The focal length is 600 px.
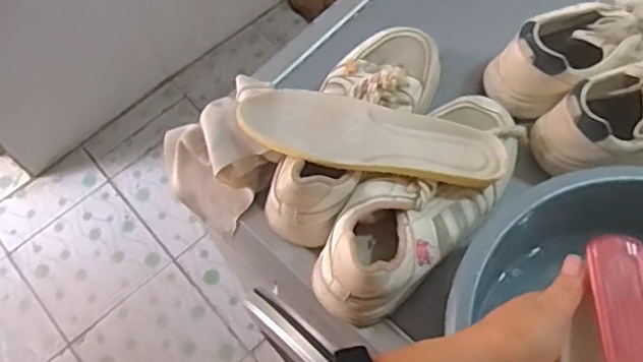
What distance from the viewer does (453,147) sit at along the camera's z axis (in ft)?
1.82

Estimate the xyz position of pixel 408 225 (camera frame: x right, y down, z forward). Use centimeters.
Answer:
(7.5, 3.8, 51.9)

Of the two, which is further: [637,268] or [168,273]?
[168,273]

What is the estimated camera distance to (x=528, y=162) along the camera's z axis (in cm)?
61.0

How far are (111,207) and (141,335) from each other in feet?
1.07

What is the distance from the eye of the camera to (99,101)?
1634 mm

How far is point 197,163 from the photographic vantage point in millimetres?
595

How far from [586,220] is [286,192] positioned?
0.25 metres

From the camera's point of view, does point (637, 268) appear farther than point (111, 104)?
No

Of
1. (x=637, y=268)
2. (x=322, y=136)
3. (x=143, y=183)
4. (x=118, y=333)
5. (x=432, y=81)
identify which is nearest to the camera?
(x=637, y=268)

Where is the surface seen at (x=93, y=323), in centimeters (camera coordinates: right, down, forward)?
(-52.8, 33.0, 138.7)

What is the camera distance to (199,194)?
0.60 metres

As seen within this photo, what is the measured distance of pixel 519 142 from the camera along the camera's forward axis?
0.59 metres

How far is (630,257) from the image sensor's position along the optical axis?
0.39 metres

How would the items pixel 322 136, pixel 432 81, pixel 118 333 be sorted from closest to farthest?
pixel 322 136, pixel 432 81, pixel 118 333

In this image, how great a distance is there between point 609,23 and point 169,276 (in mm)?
1136

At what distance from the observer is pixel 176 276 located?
4.661ft

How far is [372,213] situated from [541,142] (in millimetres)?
203

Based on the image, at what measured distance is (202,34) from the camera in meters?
1.72

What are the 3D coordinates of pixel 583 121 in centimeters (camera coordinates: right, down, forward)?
(23.4, -5.3, 53.6)

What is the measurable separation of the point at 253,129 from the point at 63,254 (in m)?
1.09

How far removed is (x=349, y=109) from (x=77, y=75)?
120.7 centimetres
